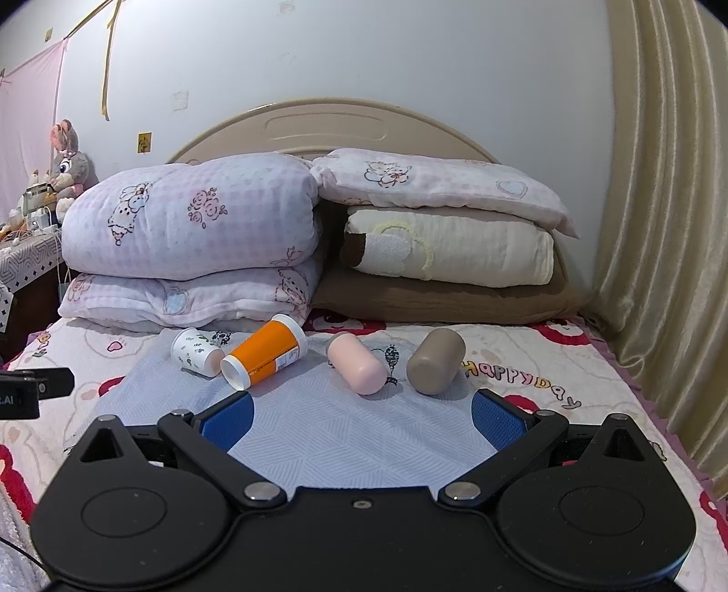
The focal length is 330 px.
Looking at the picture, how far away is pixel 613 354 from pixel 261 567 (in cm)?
84.5

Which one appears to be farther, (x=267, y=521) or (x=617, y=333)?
(x=617, y=333)

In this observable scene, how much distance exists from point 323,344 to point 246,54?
42.56 inches

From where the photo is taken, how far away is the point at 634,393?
19.90 inches

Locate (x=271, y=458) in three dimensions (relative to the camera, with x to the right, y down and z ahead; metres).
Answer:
(-0.110, 0.178, 0.386)

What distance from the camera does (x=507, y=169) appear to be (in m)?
0.793

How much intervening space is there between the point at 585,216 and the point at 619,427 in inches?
53.97

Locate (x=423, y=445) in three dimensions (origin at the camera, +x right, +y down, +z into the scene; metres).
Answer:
(0.082, 0.169, 0.414)

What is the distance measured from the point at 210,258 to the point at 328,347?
0.285m

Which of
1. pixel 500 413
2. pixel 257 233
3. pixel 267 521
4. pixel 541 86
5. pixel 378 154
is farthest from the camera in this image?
pixel 541 86

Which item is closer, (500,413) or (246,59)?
(500,413)

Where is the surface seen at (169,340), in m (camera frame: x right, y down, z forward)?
(-0.388, 0.051, 0.608)

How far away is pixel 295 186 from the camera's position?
1.847ft

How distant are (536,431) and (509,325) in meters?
0.726

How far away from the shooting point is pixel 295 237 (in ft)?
1.988

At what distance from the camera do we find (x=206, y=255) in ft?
1.919

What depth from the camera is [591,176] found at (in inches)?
39.73

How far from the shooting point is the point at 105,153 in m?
1.044

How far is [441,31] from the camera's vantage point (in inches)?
32.65

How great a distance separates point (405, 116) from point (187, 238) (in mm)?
768

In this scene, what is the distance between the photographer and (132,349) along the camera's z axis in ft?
1.967

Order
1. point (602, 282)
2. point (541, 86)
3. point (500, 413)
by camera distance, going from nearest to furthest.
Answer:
point (500, 413) < point (541, 86) < point (602, 282)

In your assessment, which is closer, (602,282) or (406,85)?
(406,85)
